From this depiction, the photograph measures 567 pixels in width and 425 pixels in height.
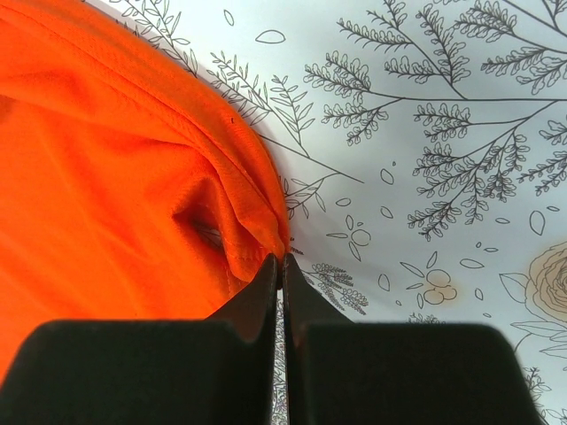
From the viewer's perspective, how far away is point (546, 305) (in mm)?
138

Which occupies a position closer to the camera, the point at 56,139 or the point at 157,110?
the point at 157,110

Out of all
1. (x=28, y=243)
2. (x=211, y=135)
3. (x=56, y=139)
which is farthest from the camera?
(x=28, y=243)

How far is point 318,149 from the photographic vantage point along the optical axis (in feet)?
0.462

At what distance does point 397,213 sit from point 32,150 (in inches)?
7.98

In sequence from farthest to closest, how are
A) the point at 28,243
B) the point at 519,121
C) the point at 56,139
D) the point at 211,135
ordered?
the point at 28,243 → the point at 56,139 → the point at 211,135 → the point at 519,121

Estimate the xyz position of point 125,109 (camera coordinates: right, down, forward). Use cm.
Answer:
(-7.1, -4.8, 15.6)

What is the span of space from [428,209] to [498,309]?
54mm

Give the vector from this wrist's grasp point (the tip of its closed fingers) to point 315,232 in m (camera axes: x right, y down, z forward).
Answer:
(0.016, -0.012, 0.007)

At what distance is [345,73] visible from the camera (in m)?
0.126

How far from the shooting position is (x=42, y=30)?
0.481ft

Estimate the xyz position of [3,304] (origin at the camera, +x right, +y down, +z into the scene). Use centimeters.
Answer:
(-20.4, 6.4, 25.1)

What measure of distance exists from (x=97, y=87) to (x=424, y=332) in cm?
17.4

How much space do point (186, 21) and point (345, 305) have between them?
141mm

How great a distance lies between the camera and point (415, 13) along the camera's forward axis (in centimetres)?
11.3

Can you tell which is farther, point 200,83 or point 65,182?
point 65,182

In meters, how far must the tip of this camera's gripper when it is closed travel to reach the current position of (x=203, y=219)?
0.048

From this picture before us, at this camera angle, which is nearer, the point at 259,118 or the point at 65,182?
the point at 259,118

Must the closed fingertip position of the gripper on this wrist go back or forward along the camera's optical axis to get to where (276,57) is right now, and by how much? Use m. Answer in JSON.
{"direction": "back", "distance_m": 0.018}

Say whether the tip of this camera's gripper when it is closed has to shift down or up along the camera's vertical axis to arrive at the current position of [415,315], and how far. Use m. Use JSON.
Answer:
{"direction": "down", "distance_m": 0.026}

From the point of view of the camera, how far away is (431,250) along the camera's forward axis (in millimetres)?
143

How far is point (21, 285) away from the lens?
0.239 metres

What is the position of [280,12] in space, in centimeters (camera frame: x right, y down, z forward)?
(-0.1, -7.4, 12.5)

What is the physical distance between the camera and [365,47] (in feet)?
0.397

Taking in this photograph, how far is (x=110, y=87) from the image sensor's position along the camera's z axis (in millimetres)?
154

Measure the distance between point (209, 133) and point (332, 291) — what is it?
0.091 metres

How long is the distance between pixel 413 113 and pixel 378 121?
1.2 centimetres
